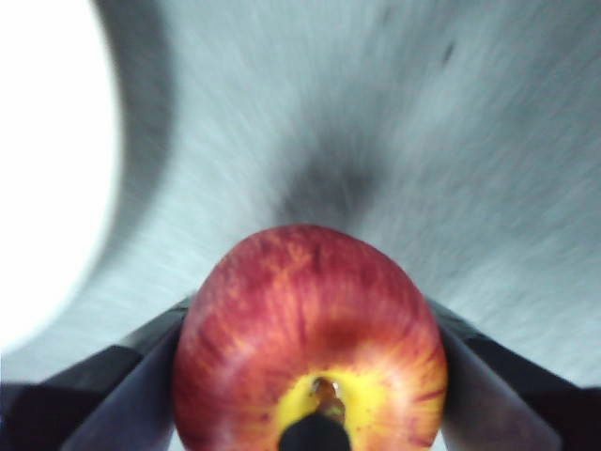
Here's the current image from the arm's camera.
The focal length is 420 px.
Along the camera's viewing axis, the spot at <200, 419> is 3 inches out.
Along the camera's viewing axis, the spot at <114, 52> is 6 inches out.
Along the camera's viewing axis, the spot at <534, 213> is 7 inches out.
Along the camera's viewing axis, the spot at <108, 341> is 7 inches out.
